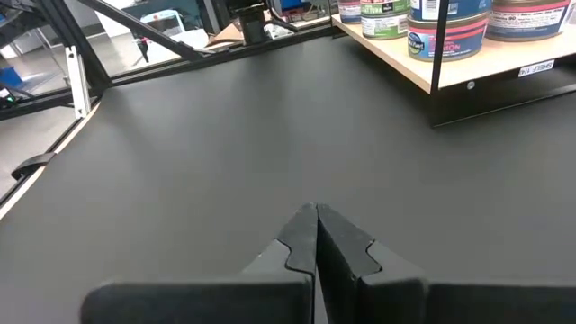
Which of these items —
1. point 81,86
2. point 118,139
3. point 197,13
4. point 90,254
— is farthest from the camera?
point 197,13

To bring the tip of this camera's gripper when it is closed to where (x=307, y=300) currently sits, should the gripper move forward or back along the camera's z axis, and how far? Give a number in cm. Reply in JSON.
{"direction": "back", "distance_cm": 7.3}

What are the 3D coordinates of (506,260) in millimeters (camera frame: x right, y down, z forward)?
(140, 63, 187)

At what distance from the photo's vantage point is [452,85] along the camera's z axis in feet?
0.935

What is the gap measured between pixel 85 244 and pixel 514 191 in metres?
0.381

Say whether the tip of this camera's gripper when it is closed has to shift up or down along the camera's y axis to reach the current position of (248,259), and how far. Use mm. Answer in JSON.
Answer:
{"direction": "down", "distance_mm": 57}

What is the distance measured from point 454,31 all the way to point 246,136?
0.261 meters

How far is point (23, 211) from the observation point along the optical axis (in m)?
0.343

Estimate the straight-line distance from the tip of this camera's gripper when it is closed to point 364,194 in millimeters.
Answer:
158

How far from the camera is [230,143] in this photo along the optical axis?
1.213ft

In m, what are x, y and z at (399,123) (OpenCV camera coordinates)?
(0.123, -0.045, 0.331)

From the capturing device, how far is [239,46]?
66.1 centimetres

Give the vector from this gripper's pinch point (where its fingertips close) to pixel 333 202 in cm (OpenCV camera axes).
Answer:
(2.7, 1.6, 14.8)

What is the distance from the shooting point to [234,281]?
35 millimetres

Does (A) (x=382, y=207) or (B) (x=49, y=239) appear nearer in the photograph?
(A) (x=382, y=207)

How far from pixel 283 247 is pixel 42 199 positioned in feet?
1.373

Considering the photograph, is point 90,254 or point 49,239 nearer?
point 90,254

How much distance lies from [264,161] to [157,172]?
0.135 metres

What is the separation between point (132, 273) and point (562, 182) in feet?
1.152

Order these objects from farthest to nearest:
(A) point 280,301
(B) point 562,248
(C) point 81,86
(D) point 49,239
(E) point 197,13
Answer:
(E) point 197,13
(C) point 81,86
(D) point 49,239
(B) point 562,248
(A) point 280,301

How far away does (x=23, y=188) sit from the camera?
386 millimetres

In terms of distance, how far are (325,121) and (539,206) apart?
0.223 m

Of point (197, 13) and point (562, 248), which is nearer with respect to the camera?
point (562, 248)

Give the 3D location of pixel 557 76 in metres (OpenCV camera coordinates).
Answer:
(0.304, -0.098, 0.330)

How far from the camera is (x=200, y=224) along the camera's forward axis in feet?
0.884

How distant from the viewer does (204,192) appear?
30.5 centimetres

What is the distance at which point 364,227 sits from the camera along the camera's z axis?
23.0 centimetres
